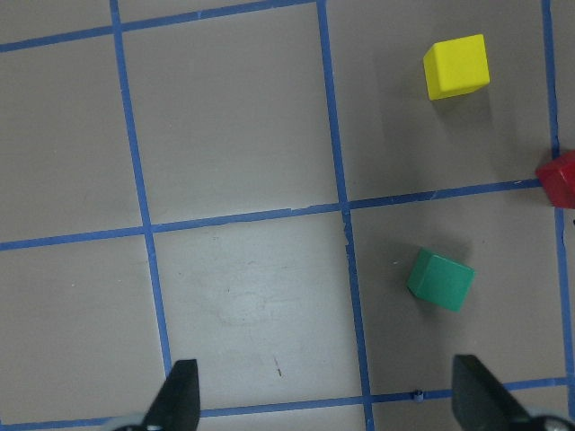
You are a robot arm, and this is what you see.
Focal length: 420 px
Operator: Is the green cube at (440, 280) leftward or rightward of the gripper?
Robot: Right, judging by the image.
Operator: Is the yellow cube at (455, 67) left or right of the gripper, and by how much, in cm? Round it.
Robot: Best guess: 16 centimetres right.
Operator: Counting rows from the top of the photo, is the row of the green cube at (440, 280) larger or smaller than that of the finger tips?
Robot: The row number is smaller for the green cube at (440, 280).
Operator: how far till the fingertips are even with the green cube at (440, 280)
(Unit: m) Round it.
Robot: 0.28 metres from the fingertips.
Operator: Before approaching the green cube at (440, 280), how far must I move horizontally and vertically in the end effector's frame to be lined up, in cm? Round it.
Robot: You'd move 15 centimetres right and 4 centimetres down.
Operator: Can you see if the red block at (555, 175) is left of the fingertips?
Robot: no
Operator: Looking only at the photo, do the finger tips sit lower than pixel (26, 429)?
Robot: No.
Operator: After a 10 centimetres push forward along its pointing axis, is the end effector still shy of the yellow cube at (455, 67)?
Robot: yes
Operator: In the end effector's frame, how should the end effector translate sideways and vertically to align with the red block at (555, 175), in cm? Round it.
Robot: Shift 27 centimetres right and 7 centimetres up.
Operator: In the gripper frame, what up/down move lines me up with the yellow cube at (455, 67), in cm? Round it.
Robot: It's 18 centimetres up in the gripper's frame.
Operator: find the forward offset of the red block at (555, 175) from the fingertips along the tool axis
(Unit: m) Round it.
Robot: Still 0.28 metres.
